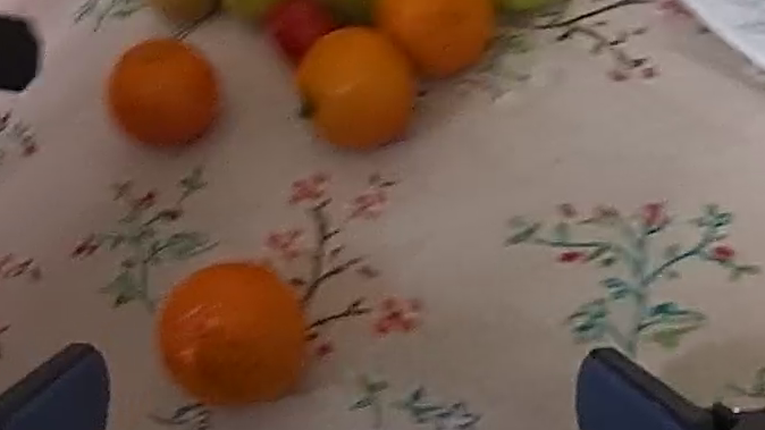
Would taping a card over the left half of the image leave the tangerine at <229, 326> mostly uncovered?
1: no 2: yes
1
Which side of the frame, right or left, is free of the floral cloth at <614, 182>?
1: left 2: right
1
In a per-half count of items, which half's total, left or right, does the tangerine at <229, 326> not add to?
1: left 2: right
2
Would the floral cloth at <614, 182> have to move rightward in the picture to reach its centre?
1: yes 2: no
2
